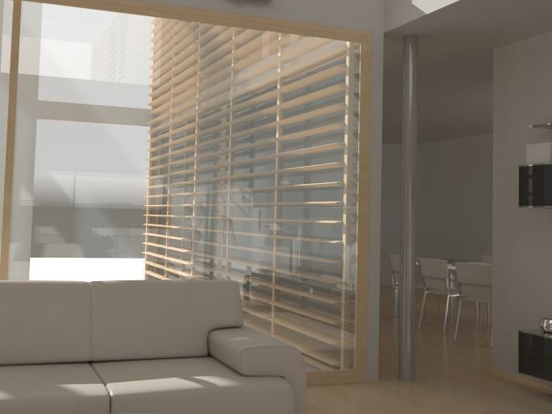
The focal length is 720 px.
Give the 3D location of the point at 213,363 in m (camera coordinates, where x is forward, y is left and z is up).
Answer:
(3.94, 0.34, -0.85)

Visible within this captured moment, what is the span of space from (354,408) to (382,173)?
9344 mm

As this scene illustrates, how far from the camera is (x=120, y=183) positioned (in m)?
4.83

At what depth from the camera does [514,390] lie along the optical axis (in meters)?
5.46

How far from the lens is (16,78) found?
15.0 ft

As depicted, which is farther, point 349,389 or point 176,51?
point 349,389

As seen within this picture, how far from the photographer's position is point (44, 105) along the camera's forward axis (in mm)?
4637

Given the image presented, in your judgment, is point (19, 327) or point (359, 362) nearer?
point (19, 327)

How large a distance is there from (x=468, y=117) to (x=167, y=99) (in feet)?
20.4

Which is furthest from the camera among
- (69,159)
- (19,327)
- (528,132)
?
(528,132)

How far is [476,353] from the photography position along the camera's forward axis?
22.8ft

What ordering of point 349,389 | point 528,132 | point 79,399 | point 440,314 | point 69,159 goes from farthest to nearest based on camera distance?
point 440,314
point 528,132
point 349,389
point 69,159
point 79,399

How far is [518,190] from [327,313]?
1838mm

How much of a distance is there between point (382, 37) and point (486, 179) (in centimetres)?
692

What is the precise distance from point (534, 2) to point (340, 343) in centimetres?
277

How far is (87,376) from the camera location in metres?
3.54

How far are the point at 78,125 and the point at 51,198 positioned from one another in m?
0.52

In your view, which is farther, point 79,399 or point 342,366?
point 342,366

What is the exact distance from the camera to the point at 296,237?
5.34m

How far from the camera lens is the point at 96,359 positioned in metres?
3.84

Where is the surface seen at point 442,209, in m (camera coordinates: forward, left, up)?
(13.08, -2.98, -0.04)

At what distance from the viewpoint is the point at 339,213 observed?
5479 mm

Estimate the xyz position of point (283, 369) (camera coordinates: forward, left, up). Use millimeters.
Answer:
(3739, -35, -828)
